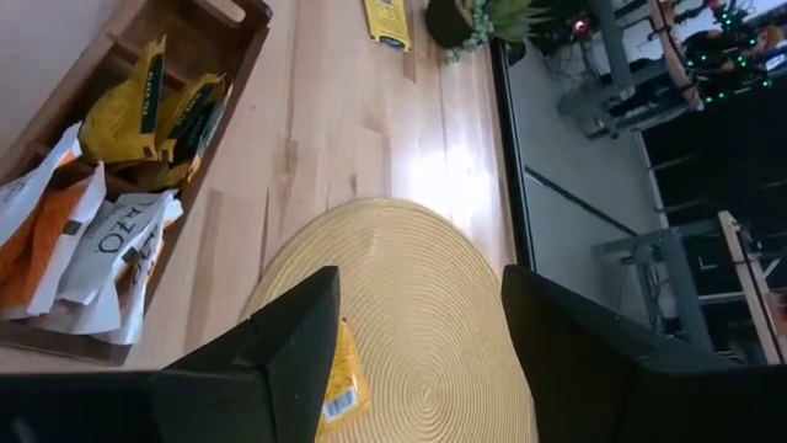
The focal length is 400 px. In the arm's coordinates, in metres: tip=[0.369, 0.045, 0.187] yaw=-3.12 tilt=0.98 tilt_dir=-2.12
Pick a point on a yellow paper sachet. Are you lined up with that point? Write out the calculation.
Yellow paper sachet: at (118, 128)
Spot straight below the gripper: (206, 348)
Offset right in the image ≈ -0.079 m
Offset up in the image ≈ 0.094 m
Image right, in the arm's axes = (cos(yaw), sin(yaw)) = (cos(-3.12), sin(-3.12)) = (-1.000, -0.022)
Image up, in the arm's axes = (-sin(yaw), cos(yaw)) = (0.022, -1.000)
Move = offset right × image right + offset up × image up = -0.079 × (-1.000, -0.022) + 0.094 × (0.022, -1.000) = (0.081, -0.092) m
New position = tip + move = (0.369, 0.045) + (0.081, -0.092) = (0.450, -0.047) m
Length of the move = √(0.081² + (-0.092)²) = 0.123 m
Lined up (within 0.02 m)? 0.123 ≥ 0.02, so no
